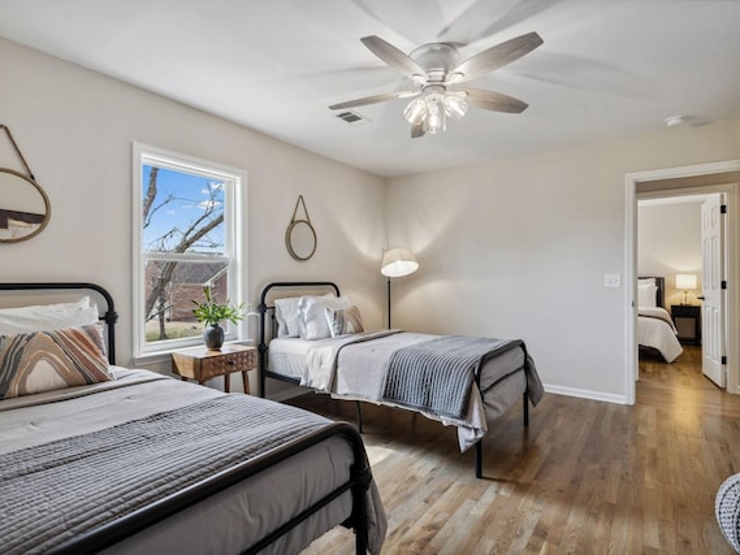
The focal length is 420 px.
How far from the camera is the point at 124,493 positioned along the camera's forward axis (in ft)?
3.34

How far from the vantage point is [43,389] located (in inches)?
74.2

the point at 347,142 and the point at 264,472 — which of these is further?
the point at 347,142

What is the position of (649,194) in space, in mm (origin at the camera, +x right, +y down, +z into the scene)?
(3278, -976, 4913)

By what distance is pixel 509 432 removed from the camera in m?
3.31

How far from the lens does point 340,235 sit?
4.89 metres

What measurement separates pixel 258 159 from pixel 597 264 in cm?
349

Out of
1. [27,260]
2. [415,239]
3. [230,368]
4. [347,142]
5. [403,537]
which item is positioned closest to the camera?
[403,537]

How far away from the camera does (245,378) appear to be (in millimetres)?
3354

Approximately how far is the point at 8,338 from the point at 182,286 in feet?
5.02

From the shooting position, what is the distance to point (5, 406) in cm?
169

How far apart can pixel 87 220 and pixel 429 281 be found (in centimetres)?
370

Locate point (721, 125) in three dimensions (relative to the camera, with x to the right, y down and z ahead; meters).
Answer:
(3.04, -1.32, 3.64)

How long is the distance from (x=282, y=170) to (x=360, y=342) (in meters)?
1.93

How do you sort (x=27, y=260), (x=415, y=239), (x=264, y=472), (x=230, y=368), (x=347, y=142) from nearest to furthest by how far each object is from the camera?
1. (x=264, y=472)
2. (x=27, y=260)
3. (x=230, y=368)
4. (x=347, y=142)
5. (x=415, y=239)

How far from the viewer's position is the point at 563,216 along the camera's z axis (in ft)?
14.4

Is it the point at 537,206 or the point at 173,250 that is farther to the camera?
the point at 537,206

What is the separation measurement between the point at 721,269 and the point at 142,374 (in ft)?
18.1

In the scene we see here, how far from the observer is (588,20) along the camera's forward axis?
2173 millimetres

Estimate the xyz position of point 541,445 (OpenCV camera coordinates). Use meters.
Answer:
(1.26, 1.23, 3.06)

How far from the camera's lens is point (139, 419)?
1.57 metres

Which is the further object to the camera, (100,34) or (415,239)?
(415,239)

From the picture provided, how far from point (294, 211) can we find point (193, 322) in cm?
152
